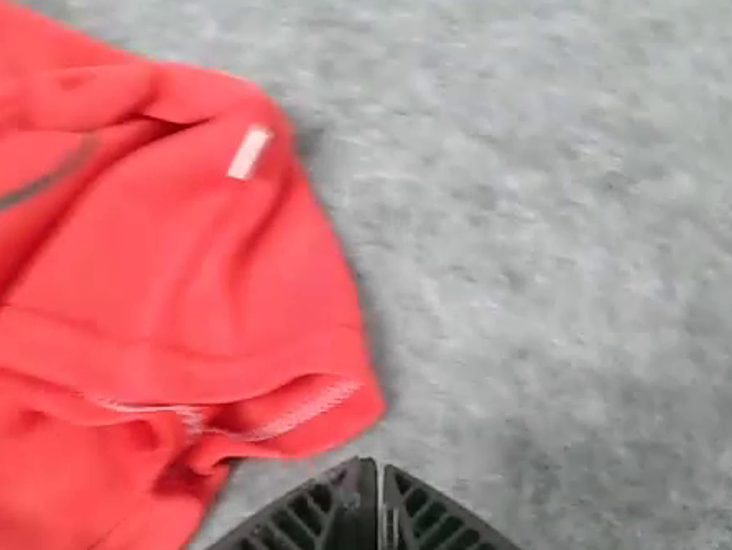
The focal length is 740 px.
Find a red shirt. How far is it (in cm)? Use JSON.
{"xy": [122, 305], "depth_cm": 20.1}
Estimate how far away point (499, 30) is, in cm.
26.1
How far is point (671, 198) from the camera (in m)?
0.240
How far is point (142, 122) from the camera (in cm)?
21.7
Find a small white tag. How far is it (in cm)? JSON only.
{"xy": [257, 135], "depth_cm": 21.4}
